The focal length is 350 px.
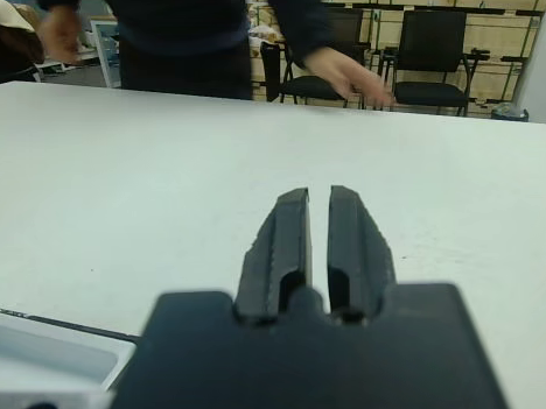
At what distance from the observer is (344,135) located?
1.589 ft

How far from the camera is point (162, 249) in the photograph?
0.270 meters

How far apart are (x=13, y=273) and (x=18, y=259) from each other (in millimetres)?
17

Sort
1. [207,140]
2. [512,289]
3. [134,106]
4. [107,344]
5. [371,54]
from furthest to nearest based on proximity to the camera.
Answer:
[371,54]
[134,106]
[207,140]
[512,289]
[107,344]

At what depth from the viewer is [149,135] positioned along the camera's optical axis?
493 millimetres

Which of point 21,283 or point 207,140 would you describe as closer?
point 21,283

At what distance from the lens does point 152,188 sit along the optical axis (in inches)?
14.10

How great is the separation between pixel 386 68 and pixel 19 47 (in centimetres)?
234.8

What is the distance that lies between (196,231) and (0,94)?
2.083 ft

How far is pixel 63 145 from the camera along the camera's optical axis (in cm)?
47.0

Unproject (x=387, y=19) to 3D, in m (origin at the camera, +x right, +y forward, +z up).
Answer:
(0.922, 2.715, 1.497)

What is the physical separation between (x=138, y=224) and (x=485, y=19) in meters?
2.980

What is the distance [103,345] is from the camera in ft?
0.552

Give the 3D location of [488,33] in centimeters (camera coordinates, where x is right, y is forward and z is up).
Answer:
(158.0, 238.6, 126.9)

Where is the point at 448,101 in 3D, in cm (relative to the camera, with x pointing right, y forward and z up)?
(114.8, 215.7, 67.6)

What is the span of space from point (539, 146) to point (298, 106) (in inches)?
14.97

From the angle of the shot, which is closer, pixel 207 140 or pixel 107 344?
pixel 107 344

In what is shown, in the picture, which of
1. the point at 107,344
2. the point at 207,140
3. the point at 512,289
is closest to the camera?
the point at 107,344

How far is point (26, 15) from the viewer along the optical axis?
2249 mm

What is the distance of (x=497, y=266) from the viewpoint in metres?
0.235

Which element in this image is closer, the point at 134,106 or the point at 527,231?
the point at 527,231

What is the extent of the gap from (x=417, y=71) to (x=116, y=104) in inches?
98.11

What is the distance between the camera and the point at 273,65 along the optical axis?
249.3 cm
